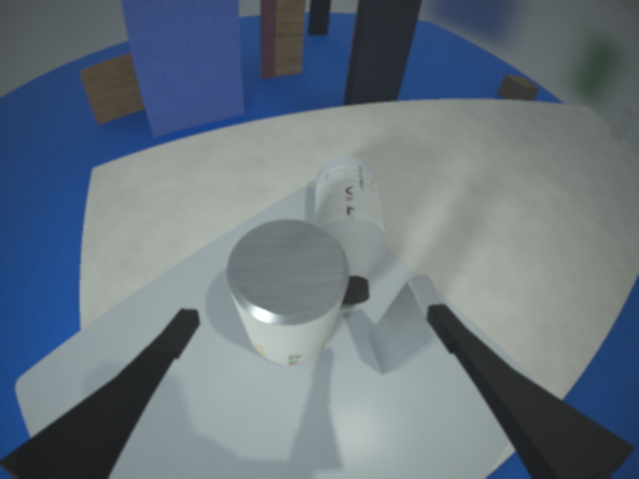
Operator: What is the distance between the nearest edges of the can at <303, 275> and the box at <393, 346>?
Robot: ~3.5 centimeters.
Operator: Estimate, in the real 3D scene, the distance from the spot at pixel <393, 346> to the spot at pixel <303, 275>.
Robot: ~9.5 centimeters.
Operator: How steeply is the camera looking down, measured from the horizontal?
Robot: ~53 deg.
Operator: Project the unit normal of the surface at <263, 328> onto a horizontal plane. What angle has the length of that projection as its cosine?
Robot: ~0 deg.
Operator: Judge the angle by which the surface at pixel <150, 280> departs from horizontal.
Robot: ~1 deg.
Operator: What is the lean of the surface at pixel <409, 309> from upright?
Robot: ~0 deg.
